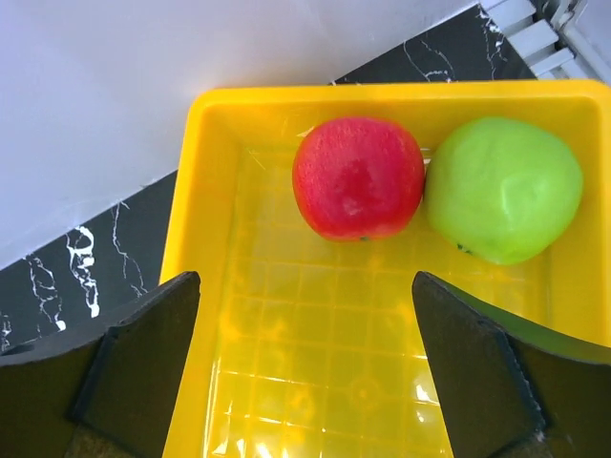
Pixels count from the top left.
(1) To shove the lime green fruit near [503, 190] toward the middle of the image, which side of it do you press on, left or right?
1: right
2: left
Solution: 1
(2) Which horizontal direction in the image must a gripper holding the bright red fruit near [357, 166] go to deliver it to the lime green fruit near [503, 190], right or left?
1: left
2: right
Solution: 2
